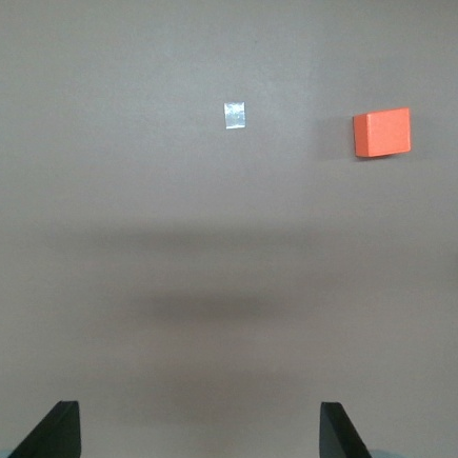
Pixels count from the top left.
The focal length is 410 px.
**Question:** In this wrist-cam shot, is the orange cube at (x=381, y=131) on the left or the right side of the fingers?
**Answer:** Right.

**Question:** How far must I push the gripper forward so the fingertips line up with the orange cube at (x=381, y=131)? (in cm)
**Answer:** 31.4 centimetres.

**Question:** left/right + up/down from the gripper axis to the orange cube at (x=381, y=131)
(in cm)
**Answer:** Right: 18.6 centimetres; up: 17.9 centimetres.

